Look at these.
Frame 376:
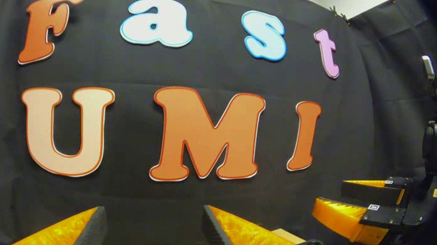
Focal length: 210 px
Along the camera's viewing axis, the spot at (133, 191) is 0.568m out.
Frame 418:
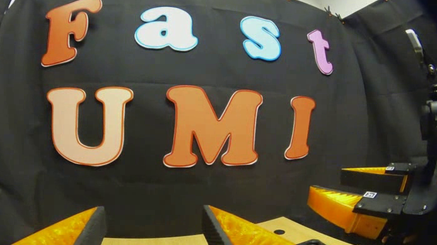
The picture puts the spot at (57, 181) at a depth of 0.546m.
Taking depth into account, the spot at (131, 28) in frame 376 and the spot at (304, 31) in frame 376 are 0.814m apart.
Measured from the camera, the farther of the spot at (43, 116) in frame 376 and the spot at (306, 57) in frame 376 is the spot at (306, 57) in frame 376.
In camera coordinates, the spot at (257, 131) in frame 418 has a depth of 0.848m.
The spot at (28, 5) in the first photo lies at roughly 0.376m from the camera.
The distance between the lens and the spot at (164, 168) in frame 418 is 0.706m.
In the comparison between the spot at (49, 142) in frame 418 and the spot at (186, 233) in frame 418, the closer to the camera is the spot at (49, 142) in frame 418.
